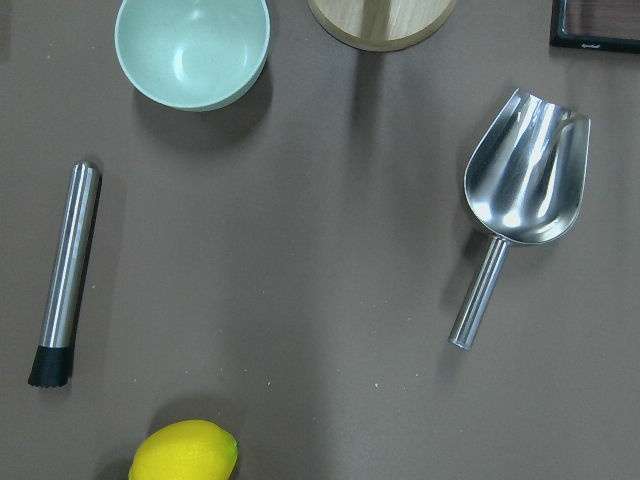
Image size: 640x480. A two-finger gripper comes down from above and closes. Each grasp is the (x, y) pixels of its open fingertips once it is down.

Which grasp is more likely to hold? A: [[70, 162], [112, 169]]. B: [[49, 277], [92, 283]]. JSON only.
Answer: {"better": "B", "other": "off_balance"}

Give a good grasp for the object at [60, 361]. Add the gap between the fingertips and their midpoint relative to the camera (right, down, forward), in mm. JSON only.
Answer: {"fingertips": [[49, 268], [95, 274]], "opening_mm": 46, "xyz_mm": [-235, 31, 437]}

